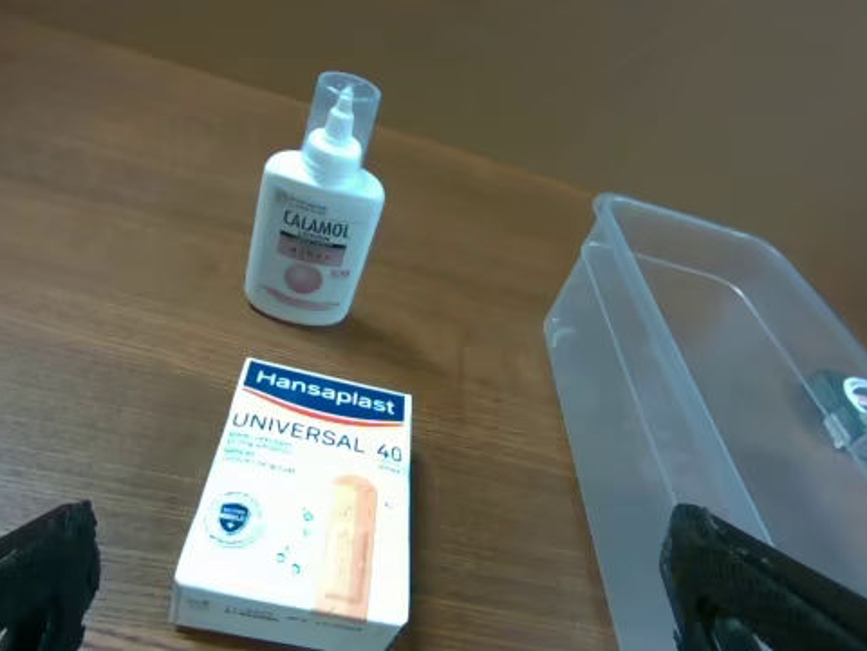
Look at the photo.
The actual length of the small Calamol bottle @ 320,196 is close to 13.7 cm.
